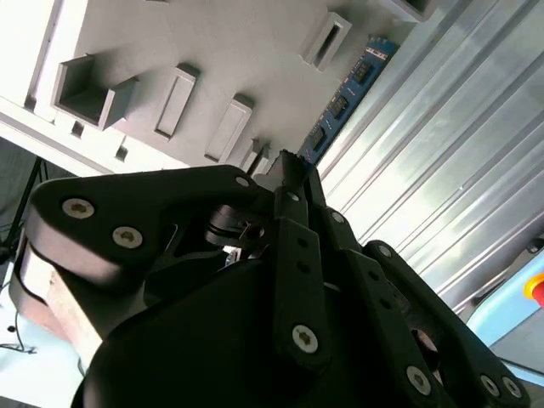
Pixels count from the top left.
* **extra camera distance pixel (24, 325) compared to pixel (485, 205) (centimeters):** 114.7
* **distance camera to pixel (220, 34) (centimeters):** 24.2
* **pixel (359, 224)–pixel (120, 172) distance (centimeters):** 23.1
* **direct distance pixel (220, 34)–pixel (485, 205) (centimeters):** 28.2
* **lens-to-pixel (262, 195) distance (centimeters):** 12.3
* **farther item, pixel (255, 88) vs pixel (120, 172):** pixel (120, 172)
